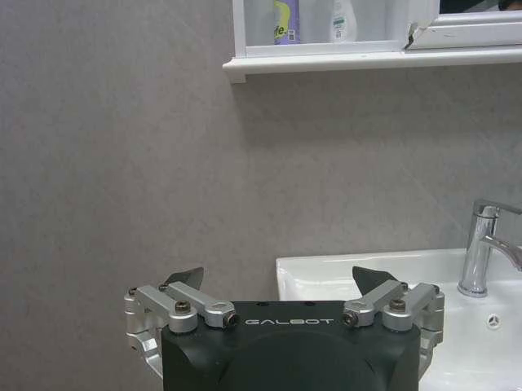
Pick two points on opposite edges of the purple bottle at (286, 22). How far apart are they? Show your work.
Actual span ≈ 3.9 cm
Edges: (276, 22), (298, 22)
Apparent span = 298 - 276 = 22 px
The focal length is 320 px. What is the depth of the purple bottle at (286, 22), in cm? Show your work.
Depth = focal length · actual span / apparent span = 320 · 3.9 / 22 = 56.7 cm
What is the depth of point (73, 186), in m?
0.667
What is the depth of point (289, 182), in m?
0.669
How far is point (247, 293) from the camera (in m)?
0.722
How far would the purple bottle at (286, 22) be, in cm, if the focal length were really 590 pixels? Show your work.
Depth = focal length · actual span / apparent span = 590 · 3.9 / 22 = 104.6 cm
